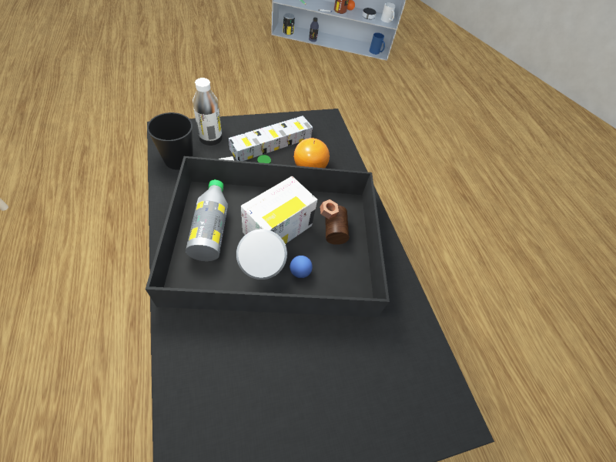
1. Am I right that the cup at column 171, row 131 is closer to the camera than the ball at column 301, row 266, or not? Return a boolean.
false
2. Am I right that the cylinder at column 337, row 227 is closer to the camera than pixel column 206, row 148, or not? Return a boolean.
true
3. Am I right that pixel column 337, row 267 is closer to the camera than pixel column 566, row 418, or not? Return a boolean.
true
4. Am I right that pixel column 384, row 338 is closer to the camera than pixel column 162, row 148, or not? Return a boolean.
true
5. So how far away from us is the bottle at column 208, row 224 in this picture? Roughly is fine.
0.65 m
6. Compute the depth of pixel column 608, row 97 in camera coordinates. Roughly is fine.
2.17 m
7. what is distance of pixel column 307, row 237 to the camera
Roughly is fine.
0.73 m
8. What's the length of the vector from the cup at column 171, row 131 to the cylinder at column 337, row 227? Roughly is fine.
0.44 m
